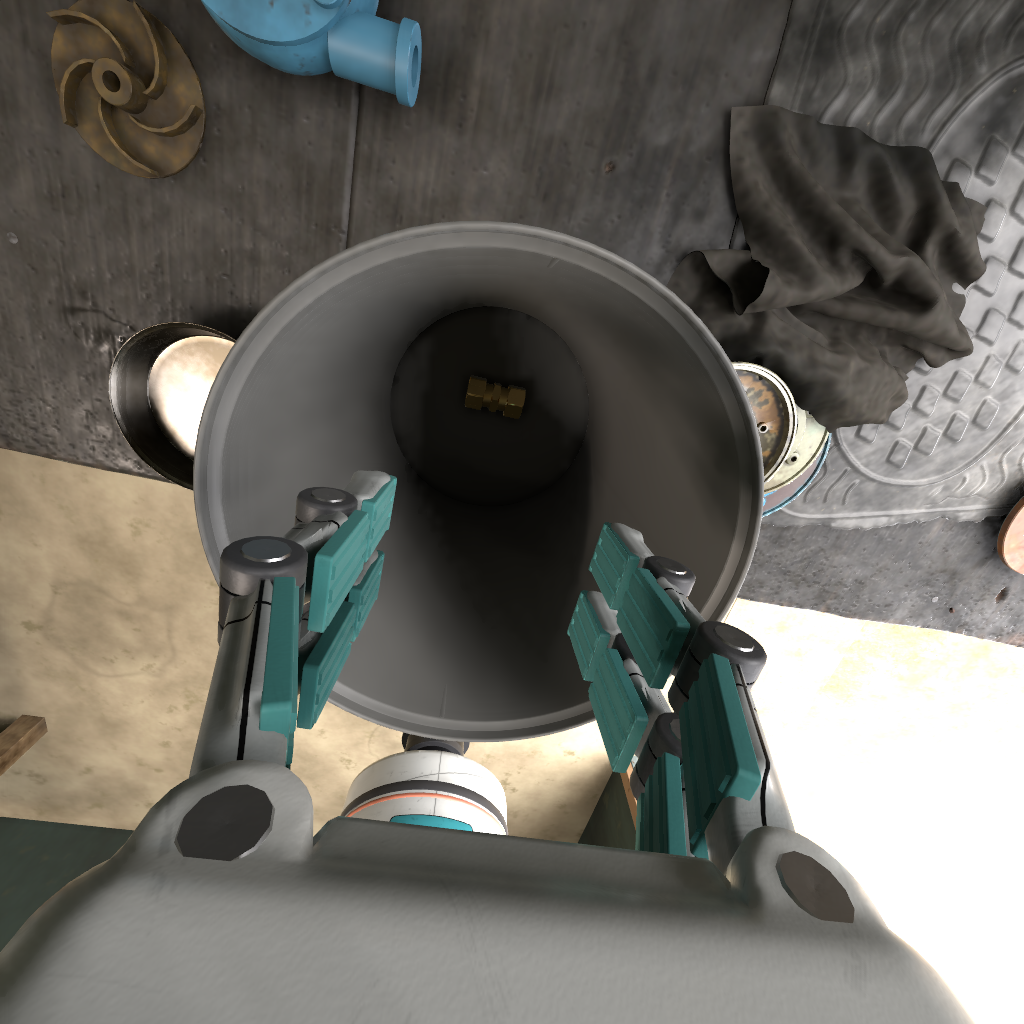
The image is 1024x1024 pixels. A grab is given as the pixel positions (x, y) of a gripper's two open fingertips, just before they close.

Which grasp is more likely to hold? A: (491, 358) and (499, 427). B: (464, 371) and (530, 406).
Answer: B

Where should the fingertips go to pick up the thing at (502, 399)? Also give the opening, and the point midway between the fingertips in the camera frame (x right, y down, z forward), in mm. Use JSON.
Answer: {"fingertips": [[462, 384], [527, 402]], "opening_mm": 64, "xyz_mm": [-16, -111, 426]}

